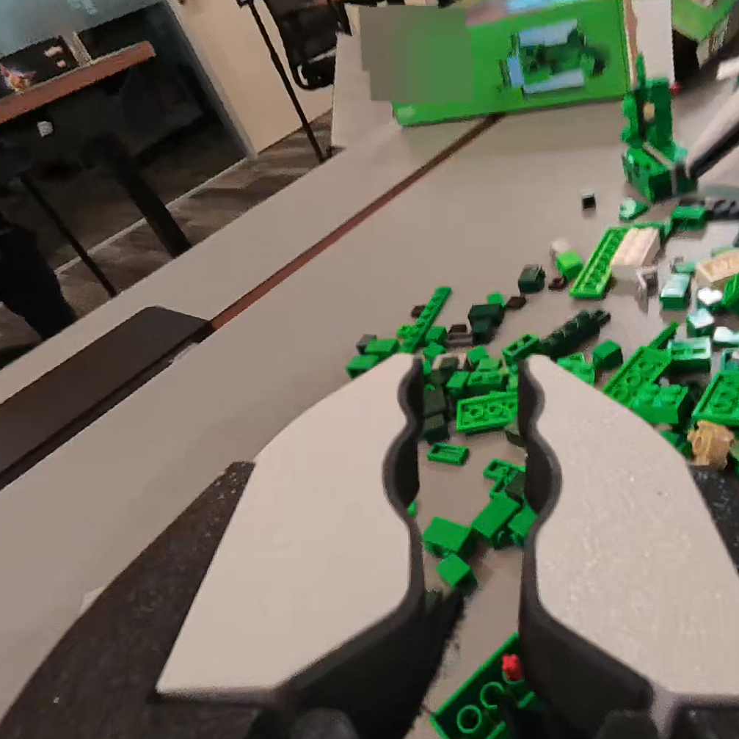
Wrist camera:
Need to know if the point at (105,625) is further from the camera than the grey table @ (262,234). no
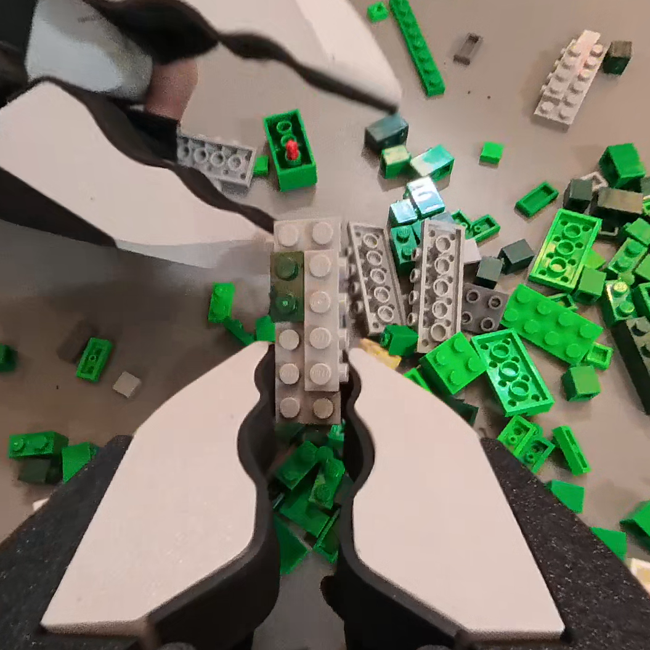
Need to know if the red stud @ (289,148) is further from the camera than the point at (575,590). yes
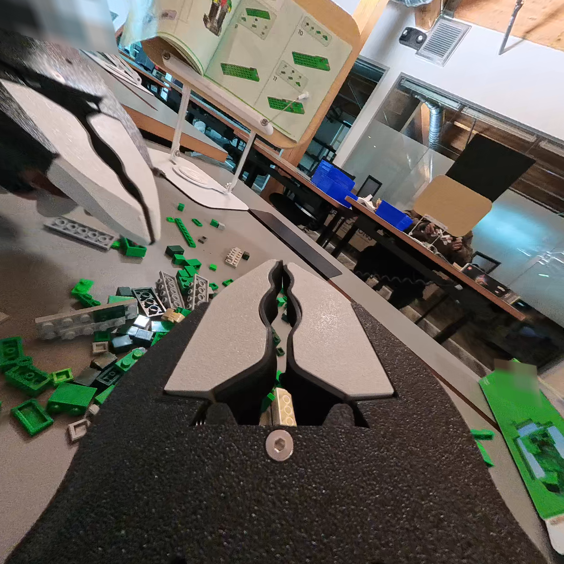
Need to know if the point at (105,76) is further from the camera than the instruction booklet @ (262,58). yes
